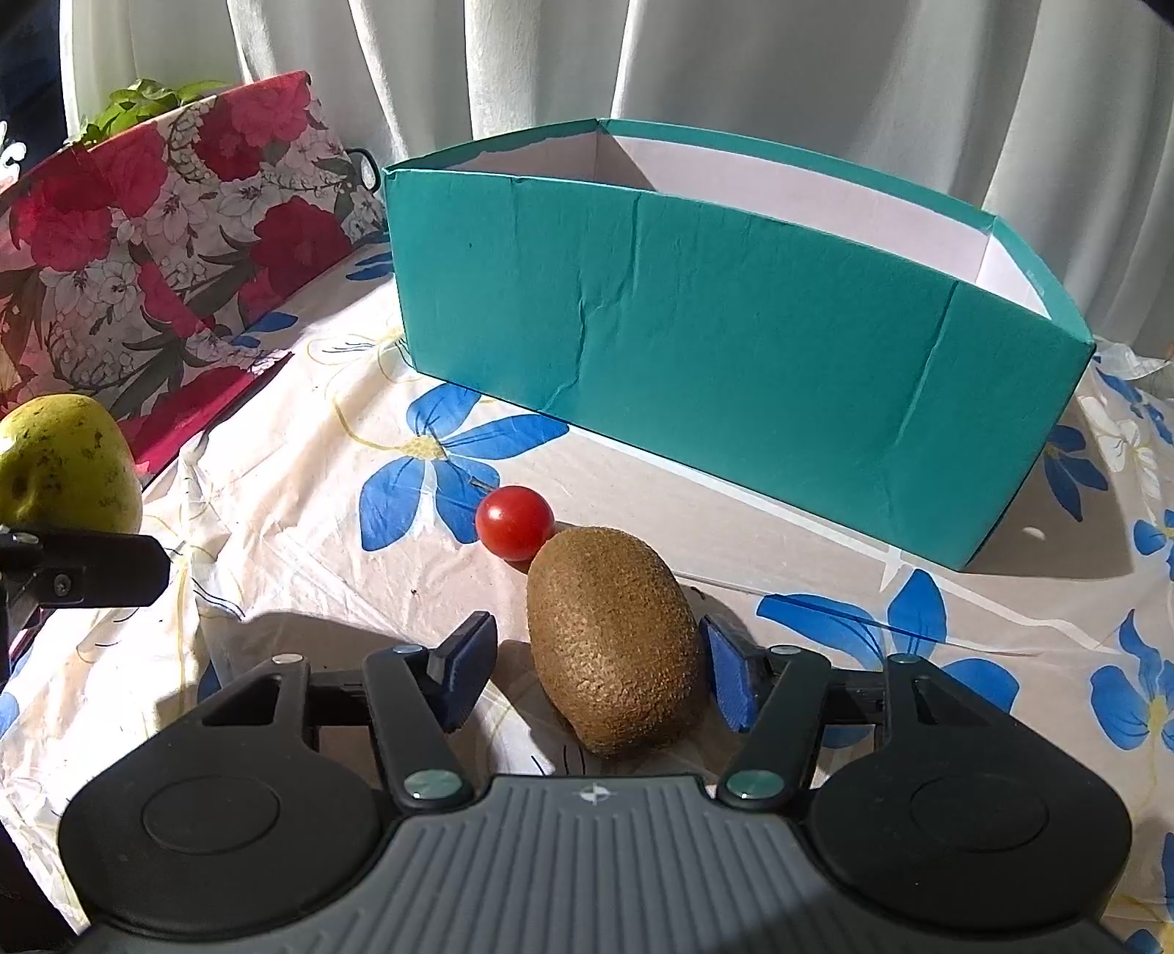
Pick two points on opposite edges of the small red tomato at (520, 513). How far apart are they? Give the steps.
True size ≈ 2.5 cm
Opposite edges: (489, 550), (538, 493)
Size in the image = √((538 - 489)² + (550 - 493)²) = 75 px
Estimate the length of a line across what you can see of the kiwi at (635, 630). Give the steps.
True size ≈ 4.3 cm
Opposite edges: (533, 658), (691, 615)
Size in the image = √((691 - 533)² + (658 - 615)²) = 164 px
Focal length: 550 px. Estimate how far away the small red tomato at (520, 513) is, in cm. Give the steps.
Depth = focal length · true size / size in the image = 550 · 2.5 / 75 = 18.3 cm
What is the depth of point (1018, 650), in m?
0.16
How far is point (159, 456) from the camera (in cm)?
22.3
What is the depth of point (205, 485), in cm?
21.1
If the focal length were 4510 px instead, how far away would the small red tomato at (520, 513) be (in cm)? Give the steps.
Depth = focal length · true size / size in the image = 4510 · 2.5 / 75 = 150.3 cm
